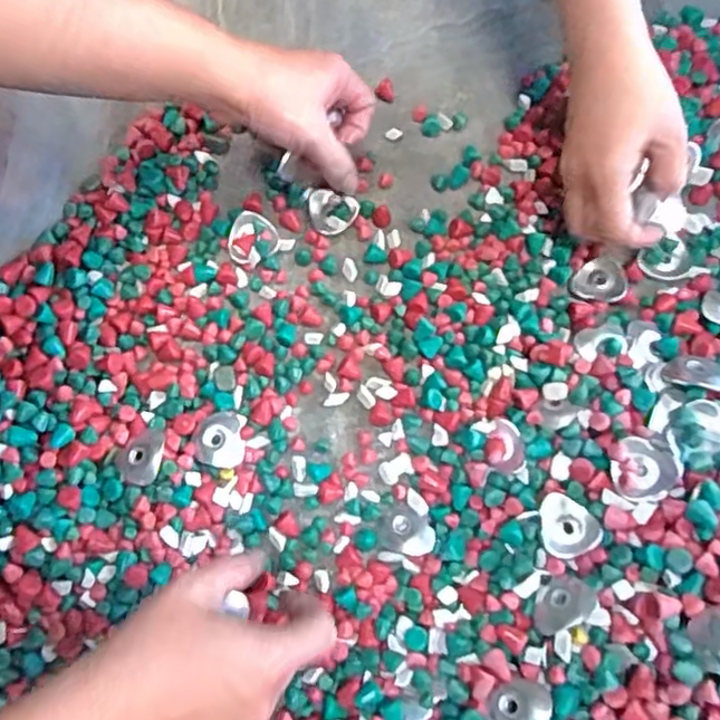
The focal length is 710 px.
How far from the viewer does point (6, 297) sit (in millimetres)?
444

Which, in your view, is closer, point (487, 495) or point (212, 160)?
point (487, 495)

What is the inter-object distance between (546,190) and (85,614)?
42.3 centimetres

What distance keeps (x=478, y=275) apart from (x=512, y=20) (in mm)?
224

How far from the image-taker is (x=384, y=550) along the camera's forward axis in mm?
452

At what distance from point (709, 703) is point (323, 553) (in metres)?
0.214

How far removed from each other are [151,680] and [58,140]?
36.1 cm

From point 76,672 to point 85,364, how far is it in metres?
0.214

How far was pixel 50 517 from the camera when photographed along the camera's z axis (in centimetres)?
41.5

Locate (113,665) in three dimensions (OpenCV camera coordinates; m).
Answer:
(-0.108, 0.133, 0.304)

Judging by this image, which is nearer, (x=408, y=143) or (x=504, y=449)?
(x=504, y=449)

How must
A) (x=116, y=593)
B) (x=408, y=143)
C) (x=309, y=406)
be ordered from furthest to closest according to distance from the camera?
1. (x=408, y=143)
2. (x=309, y=406)
3. (x=116, y=593)

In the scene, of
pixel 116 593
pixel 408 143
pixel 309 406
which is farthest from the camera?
pixel 408 143

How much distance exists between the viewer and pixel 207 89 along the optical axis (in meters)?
0.385

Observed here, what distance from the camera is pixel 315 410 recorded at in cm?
47.4

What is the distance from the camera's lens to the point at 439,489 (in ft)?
1.506

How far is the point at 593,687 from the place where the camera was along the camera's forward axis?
388mm

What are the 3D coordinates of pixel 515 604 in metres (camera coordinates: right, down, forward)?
(0.088, 0.140, 0.423)

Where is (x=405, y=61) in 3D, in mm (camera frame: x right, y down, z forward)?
(36, -236, 555)

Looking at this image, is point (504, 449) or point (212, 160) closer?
point (504, 449)

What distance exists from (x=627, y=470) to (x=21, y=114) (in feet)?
1.504

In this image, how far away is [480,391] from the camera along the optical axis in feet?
1.587

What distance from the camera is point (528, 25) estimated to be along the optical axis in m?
0.566
